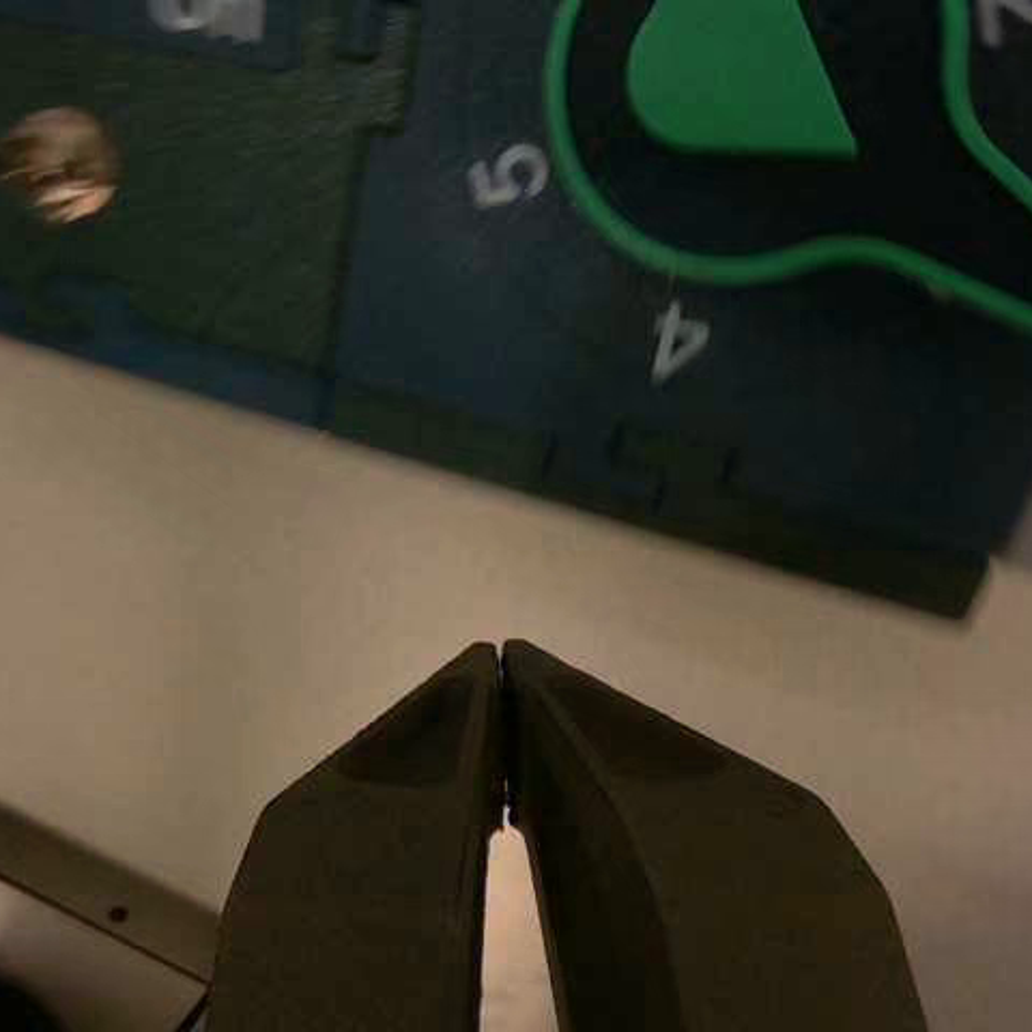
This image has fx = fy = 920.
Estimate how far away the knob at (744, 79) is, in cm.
11.4
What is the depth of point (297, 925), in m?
0.07
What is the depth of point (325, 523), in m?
0.26
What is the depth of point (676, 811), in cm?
8.2
